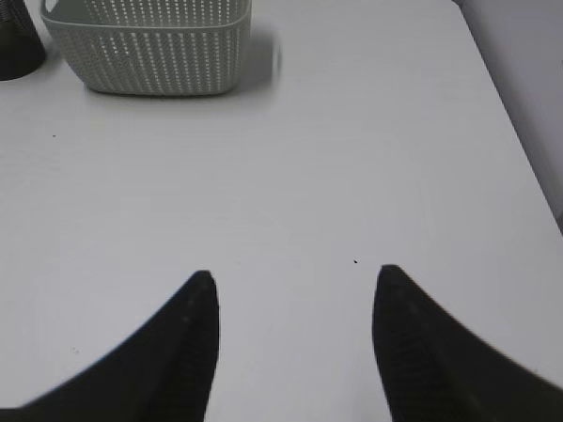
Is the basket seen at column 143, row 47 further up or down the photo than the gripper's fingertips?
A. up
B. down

A

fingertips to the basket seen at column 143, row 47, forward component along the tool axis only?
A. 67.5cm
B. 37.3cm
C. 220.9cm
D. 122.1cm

B

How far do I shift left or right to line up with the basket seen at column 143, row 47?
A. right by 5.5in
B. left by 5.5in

B

